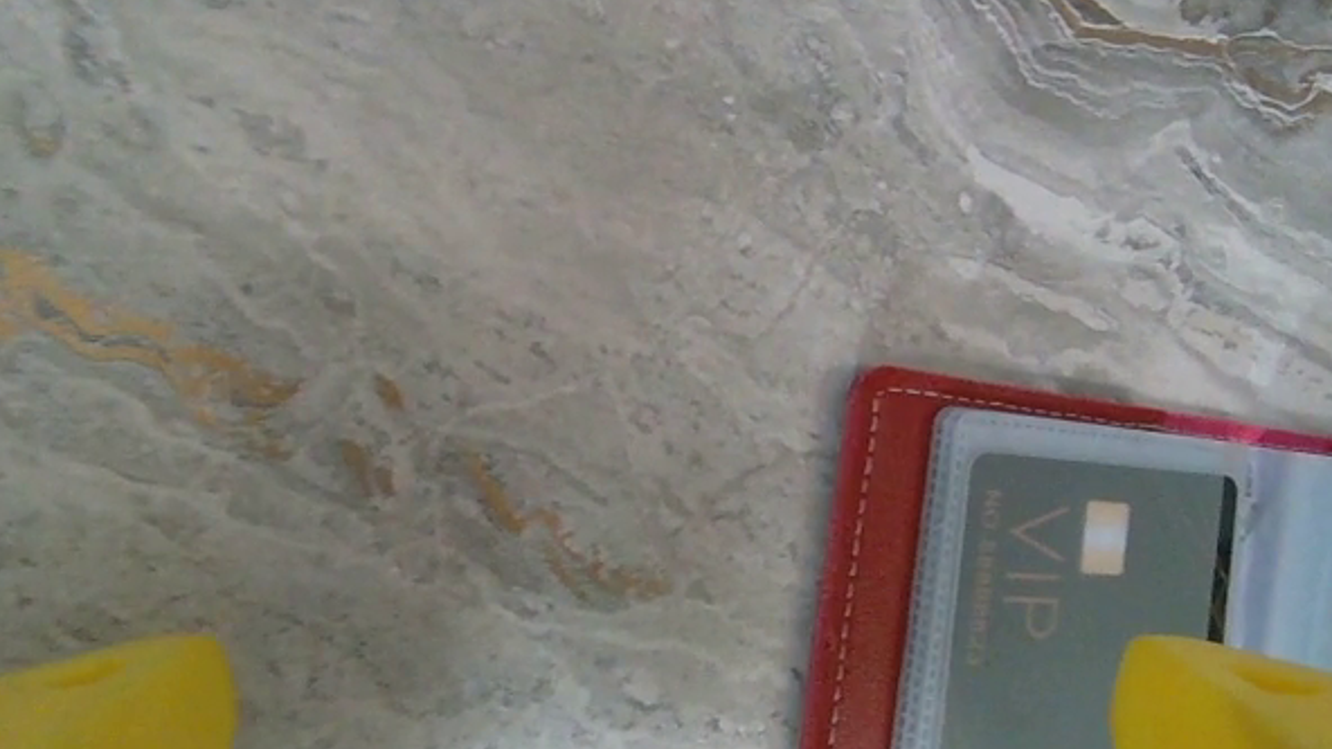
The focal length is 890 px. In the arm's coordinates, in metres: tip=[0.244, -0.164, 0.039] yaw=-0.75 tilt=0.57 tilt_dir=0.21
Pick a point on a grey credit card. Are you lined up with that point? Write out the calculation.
Grey credit card: at (1076, 646)
Spot straight below the gripper: (602, 619)
Error right in the image ≈ 0.079 m
Error up in the image ≈ -0.011 m
Image right, in the arm's axes = (cos(yaw), sin(yaw)) = (cos(-0.75), sin(-0.75)) = (0.732, -0.682)
Image up, in the arm's axes = (-sin(yaw), cos(yaw)) = (0.682, 0.732)
Move = error right · image right + error up · image up = 0.079 · (0.732, -0.682) + (-0.011) · (0.682, 0.732) = (0.050, -0.062) m
New position = tip + move = (0.244, -0.164) + (0.050, -0.062) = (0.294, -0.226) m
Length of the move = √(0.050² + (-0.062)²) = 0.080 m
Lined up (within 0.02 m)? 0.080 ≥ 0.02, so no
